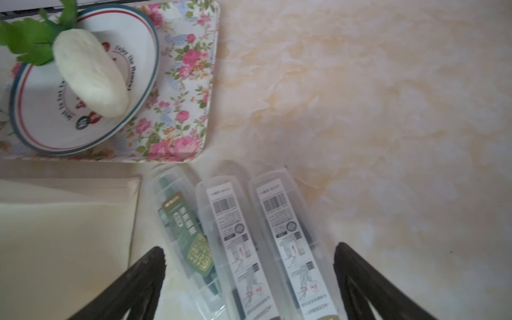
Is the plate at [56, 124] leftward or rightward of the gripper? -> left
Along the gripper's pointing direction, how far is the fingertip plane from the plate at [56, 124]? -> 153 mm
